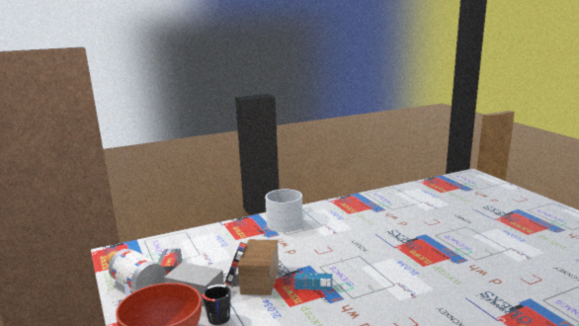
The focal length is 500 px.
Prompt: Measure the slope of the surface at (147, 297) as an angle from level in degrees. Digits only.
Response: 81

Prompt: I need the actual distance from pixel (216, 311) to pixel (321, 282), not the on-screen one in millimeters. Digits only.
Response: 207

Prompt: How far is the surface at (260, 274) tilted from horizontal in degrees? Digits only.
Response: 90

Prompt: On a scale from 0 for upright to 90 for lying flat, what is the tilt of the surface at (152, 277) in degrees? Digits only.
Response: 0

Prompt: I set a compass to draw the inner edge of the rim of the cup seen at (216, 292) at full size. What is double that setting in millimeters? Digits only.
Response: 41

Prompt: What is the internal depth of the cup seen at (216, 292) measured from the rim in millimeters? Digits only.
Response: 47

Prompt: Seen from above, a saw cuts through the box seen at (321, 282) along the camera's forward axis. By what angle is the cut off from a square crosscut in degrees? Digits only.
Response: 8

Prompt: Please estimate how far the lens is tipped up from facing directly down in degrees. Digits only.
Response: 72

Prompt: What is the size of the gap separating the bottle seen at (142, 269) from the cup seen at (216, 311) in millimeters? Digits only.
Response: 128

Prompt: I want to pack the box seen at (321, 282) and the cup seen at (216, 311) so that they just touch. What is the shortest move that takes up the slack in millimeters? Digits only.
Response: 134

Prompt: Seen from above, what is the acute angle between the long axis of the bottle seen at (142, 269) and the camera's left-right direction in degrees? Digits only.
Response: 43

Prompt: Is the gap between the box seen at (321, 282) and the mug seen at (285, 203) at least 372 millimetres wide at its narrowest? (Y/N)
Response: N

